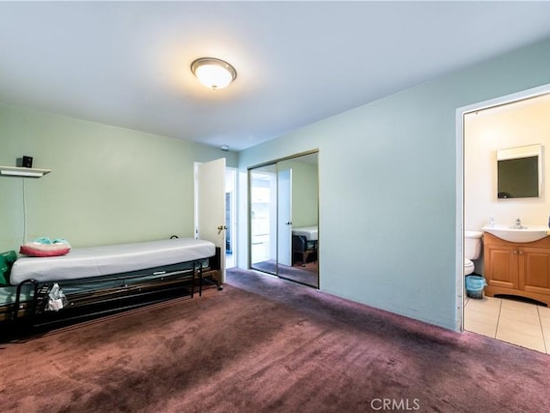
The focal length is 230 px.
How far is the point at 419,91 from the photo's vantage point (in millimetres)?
2456

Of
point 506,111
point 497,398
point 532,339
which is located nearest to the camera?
point 497,398

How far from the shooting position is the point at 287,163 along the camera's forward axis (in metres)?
4.76

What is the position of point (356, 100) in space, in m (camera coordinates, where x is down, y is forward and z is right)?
(-1.30, 2.80, 1.00)

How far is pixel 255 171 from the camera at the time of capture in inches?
200

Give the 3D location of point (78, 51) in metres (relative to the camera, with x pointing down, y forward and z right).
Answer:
(-1.27, 1.98, -1.60)

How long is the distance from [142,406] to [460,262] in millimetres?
2822

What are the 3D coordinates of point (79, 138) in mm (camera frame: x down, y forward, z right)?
(-985, 3516, -2822)

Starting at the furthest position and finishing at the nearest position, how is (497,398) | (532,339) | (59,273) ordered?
(59,273), (532,339), (497,398)

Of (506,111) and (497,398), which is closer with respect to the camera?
(497,398)

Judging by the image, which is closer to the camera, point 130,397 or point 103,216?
point 130,397

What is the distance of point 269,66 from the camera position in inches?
84.3

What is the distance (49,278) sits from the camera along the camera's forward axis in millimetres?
2502

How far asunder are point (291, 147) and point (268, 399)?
3373 millimetres

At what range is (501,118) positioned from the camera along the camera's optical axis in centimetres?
332

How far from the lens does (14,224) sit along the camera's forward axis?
3078mm

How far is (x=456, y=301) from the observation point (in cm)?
221

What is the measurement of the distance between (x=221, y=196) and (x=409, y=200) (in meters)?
2.83

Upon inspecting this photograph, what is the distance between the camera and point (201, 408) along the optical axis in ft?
4.79

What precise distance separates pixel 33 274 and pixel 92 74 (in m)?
2.04

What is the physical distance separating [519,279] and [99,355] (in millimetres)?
4731

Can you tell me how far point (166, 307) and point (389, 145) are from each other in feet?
11.4

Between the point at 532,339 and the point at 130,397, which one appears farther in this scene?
the point at 532,339
